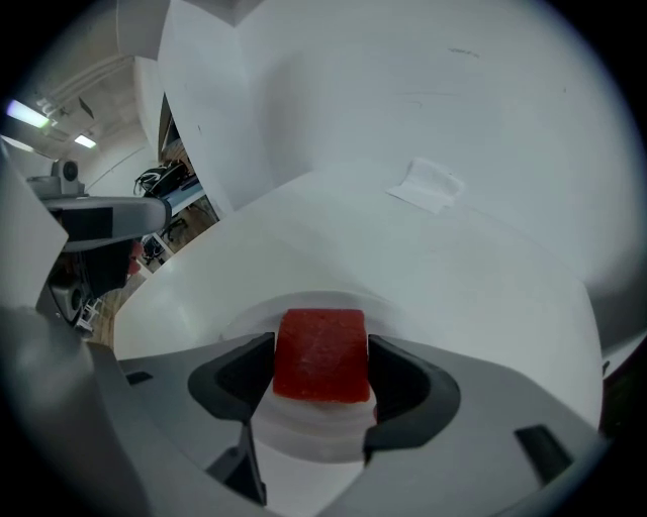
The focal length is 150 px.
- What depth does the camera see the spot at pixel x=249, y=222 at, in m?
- 0.266 meters
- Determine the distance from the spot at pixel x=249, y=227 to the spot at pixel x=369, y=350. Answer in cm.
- 26.2 centimeters
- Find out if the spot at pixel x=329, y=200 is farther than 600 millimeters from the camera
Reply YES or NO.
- NO
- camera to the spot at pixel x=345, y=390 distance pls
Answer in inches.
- 2.8 inches
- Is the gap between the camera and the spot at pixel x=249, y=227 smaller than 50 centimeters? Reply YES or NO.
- YES
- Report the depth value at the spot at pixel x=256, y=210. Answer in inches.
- 11.5 inches
